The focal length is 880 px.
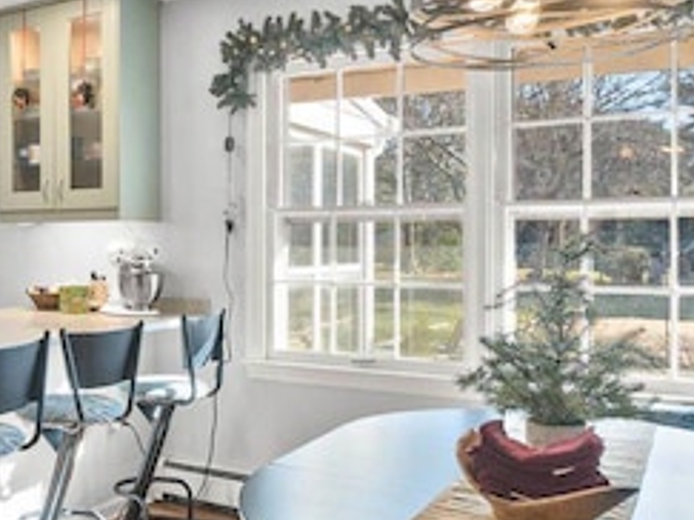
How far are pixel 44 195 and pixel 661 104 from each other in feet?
8.72

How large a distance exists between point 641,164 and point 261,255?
1.56 meters

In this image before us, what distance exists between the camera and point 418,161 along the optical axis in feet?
12.6

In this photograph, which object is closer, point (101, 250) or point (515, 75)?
point (515, 75)

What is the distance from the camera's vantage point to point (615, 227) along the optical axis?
355 cm

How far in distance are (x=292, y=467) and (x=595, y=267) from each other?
1.99 m

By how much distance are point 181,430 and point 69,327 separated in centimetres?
89

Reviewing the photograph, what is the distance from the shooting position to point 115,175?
397cm

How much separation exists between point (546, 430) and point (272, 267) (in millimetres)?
2439

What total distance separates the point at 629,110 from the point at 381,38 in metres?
0.97

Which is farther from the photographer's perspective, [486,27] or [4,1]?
[4,1]

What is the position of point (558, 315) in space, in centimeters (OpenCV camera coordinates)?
(36, 10, 170)

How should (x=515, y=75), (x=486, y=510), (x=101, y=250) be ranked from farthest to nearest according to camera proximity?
(x=101, y=250), (x=515, y=75), (x=486, y=510)

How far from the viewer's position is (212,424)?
13.6 feet

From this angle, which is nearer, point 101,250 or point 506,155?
point 506,155

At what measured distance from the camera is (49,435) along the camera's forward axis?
282cm

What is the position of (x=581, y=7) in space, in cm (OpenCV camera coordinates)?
(44, -50, 193)

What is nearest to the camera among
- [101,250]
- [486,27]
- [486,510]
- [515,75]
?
[486,510]

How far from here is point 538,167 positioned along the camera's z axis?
144 inches

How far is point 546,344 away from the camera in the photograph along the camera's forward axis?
1.75 meters

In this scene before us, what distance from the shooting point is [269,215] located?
405 cm

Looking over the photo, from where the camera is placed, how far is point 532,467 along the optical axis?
62.3 inches

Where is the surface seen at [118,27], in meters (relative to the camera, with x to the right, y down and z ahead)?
(-1.06, -1.07, 3.99)
